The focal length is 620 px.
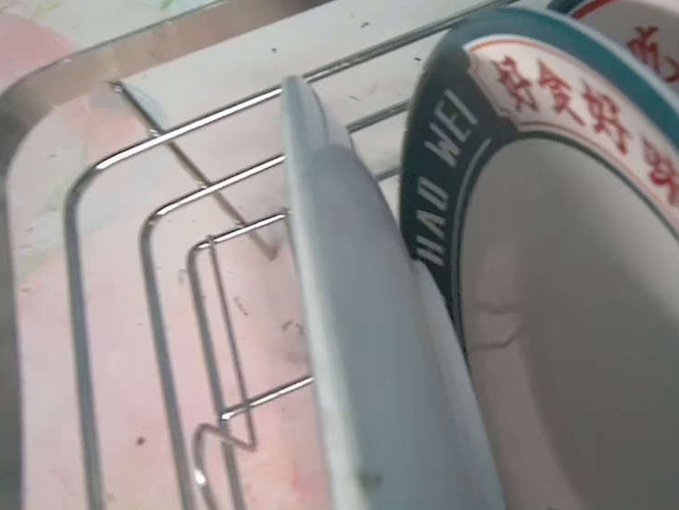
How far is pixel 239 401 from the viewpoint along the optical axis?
0.884 feet

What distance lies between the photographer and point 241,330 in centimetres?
27.8

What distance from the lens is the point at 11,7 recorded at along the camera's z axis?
0.375 meters

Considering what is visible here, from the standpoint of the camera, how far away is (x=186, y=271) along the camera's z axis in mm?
294

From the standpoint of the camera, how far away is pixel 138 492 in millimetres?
272

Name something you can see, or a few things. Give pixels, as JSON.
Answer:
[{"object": "end plate", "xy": [373, 382]}, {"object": "teal-banded plate", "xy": [620, 382]}]

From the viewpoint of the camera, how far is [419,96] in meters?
0.138

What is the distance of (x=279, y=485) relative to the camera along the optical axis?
255mm
